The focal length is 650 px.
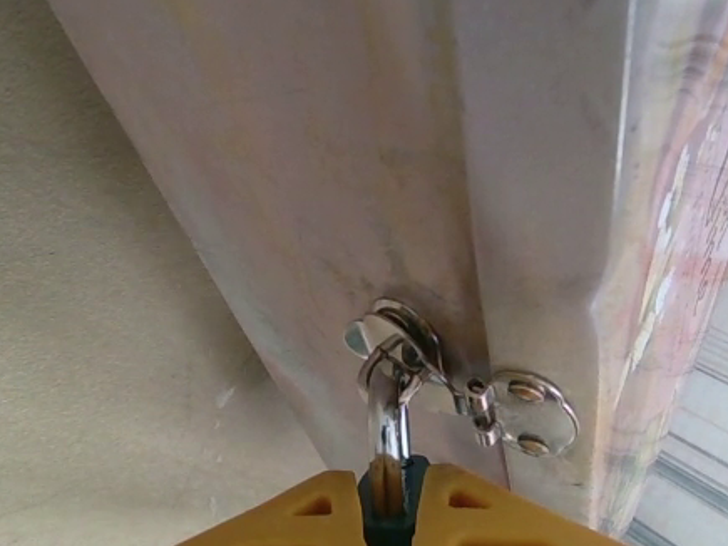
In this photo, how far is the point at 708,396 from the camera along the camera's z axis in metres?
0.67

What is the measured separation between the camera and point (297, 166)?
0.09 metres

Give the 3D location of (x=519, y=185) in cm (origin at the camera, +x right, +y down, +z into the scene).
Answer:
(1.7, -0.9, 6.9)

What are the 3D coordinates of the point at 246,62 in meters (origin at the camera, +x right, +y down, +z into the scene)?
(-0.015, -0.028, 0.086)

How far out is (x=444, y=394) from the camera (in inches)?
4.07

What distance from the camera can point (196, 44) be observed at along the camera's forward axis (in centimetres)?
9.0

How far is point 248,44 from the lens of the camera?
8.3 cm

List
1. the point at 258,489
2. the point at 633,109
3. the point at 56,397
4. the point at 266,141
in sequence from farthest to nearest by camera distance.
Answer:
the point at 258,489 > the point at 56,397 > the point at 266,141 > the point at 633,109

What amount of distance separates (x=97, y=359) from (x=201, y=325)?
1.17 inches

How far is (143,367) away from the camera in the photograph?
0.17 meters

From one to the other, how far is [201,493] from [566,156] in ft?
0.61

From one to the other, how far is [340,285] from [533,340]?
36 mm

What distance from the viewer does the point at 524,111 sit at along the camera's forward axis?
0.206 feet

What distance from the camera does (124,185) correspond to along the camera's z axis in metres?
0.15

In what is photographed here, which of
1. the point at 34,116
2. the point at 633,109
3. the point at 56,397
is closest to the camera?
the point at 633,109

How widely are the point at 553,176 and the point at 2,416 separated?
5.44 inches

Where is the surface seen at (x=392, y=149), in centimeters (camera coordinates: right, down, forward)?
(0.3, -1.5, 7.8)

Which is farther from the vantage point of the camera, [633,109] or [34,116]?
[34,116]

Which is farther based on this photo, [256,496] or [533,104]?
[256,496]

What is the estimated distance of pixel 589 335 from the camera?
0.08 meters

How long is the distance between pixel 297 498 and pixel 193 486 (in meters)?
0.14

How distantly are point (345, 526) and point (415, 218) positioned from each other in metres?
0.04

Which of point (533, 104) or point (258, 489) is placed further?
point (258, 489)
